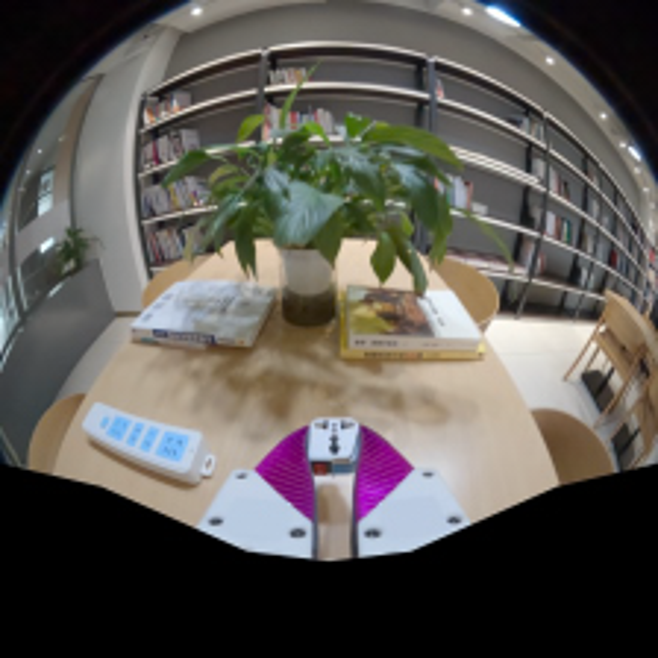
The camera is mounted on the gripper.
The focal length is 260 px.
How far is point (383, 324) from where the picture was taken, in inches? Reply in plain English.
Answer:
The z-distance from the camera to point (383, 324) is 14.6 inches.
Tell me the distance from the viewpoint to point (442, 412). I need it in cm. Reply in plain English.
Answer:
The z-distance from the camera to point (442, 412) is 28.2 centimeters.
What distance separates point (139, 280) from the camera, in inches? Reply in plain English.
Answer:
The distance from the camera to point (139, 280) is 67.2 inches.
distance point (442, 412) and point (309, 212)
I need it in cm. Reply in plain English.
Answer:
A straight line from point (442, 412) to point (309, 212) would be 26.7 centimeters long.
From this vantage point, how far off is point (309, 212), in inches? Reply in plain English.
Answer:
Along the camera's viewing axis, point (309, 212) is 8.2 inches out.
